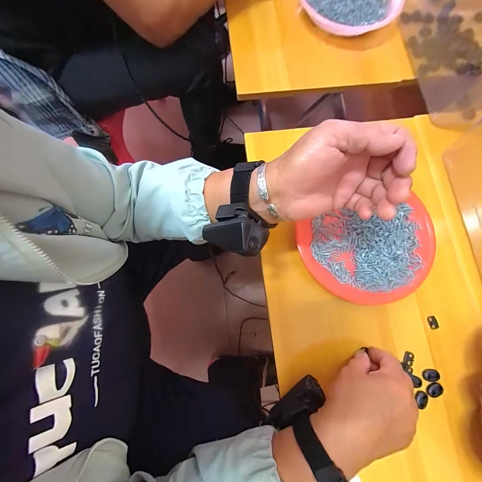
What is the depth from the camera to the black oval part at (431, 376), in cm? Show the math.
Edges: (421, 375), (440, 375)
True size across the view ~ 2.5 cm
Size in pixels = 440 - 421 = 19 px
Focal length ~ 230 px
Distance from the camera = focal length * true size / size in pixels = 230 * 2.5 / 19 = 30.3 cm
